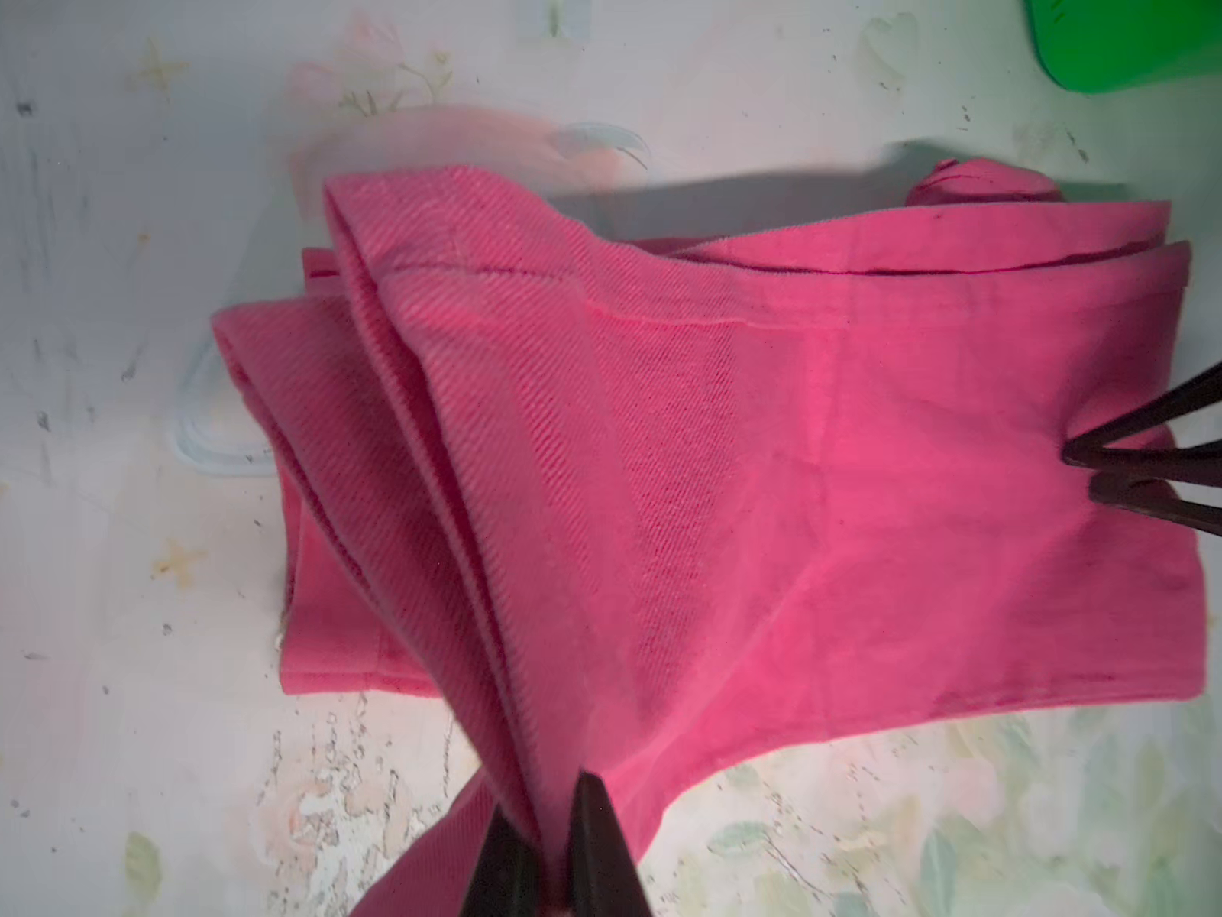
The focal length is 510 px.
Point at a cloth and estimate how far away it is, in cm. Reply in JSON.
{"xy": [720, 431], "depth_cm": 21.8}
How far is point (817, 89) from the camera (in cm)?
28.6
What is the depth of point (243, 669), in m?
0.246
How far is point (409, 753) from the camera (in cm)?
25.6
